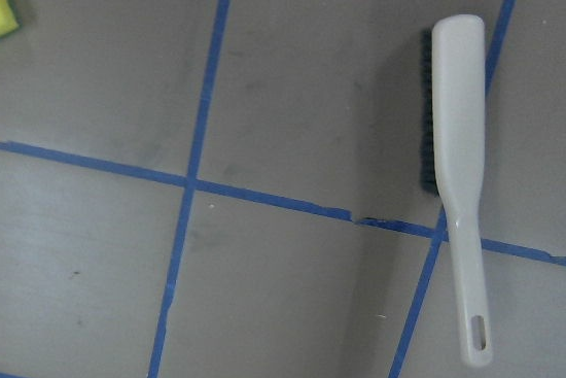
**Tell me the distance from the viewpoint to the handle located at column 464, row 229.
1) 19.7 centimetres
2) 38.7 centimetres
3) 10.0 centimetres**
2

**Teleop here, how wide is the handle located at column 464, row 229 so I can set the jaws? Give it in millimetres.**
24 millimetres.

